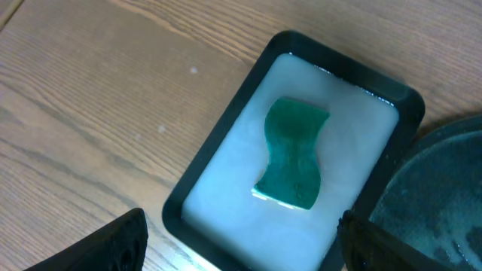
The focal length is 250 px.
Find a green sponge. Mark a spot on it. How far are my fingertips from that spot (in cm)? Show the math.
Where the fingertips would meet: pixel (240, 222), depth ≈ 9.5 cm
Green sponge: pixel (288, 184), depth ≈ 26.2 cm
Forward = object depth - fingertip depth = 26.2 - 9.5 = 16.7 cm
Right of the fingertips ≈ 5.0 cm
Down from the fingertips ≈ 1.8 cm
Total distance = √(forward² + right² + down²) = √(16.7² + 5.0² + 1.8²) = 17.5 cm
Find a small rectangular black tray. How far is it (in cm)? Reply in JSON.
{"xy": [291, 42], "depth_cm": 29.7}
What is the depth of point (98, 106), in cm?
33.8
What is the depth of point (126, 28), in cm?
36.0
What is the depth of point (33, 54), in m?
0.367
